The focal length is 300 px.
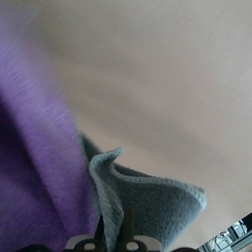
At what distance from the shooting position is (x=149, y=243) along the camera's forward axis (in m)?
0.131

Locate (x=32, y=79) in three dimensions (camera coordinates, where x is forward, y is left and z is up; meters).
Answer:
(0.217, 0.067, 0.034)

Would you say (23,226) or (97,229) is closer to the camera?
(97,229)

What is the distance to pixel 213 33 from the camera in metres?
0.499

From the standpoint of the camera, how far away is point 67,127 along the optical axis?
209mm

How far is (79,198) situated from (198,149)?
623 mm

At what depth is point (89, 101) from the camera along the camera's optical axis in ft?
1.677

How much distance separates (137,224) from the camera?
149 millimetres

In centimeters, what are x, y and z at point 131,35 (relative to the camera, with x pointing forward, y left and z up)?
(44.7, -0.8, 13.5)

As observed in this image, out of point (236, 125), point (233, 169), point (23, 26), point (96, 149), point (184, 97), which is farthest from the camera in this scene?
point (233, 169)

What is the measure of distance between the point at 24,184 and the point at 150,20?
0.330 meters

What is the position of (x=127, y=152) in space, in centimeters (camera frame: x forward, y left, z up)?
(65.3, -0.3, -5.8)

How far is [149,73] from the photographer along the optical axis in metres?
0.512

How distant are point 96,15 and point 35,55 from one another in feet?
0.327

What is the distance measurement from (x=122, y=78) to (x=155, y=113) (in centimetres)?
12.5

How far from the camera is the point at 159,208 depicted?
0.507 feet

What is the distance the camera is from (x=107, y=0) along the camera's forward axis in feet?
1.300

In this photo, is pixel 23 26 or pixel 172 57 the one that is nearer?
pixel 23 26

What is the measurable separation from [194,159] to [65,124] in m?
0.616

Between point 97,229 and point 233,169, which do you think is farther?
point 233,169

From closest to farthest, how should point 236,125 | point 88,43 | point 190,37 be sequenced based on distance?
point 88,43 → point 190,37 → point 236,125

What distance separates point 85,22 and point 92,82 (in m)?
0.104

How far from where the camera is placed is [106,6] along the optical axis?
0.402 meters
